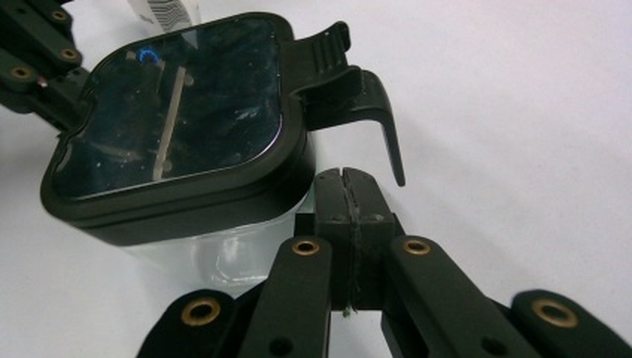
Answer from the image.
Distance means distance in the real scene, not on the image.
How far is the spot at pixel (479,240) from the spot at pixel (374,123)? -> Best guess: 8.4 cm.
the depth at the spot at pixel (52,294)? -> It's roughly 16.5 cm from the lens.
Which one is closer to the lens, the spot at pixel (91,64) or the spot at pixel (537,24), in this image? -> I'd say the spot at pixel (537,24).
